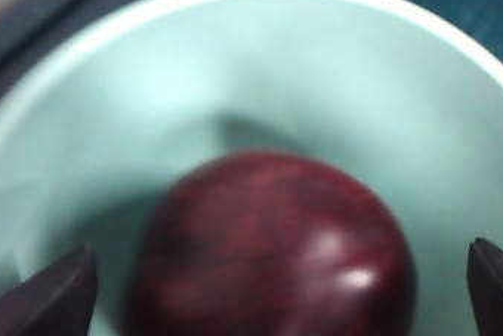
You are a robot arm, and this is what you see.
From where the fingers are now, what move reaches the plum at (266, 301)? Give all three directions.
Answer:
0.4 cm left, then 0.1 cm down, then 1.1 cm back
